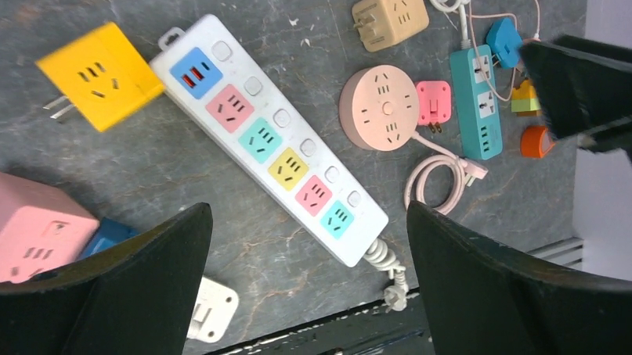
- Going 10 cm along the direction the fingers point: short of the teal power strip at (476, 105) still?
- Yes.
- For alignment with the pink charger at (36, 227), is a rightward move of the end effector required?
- No.
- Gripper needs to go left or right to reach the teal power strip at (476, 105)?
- Right.
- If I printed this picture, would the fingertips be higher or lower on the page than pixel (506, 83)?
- Lower.
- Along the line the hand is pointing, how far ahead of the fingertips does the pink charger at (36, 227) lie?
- Roughly 3.1 cm.
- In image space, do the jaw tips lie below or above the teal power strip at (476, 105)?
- Below.
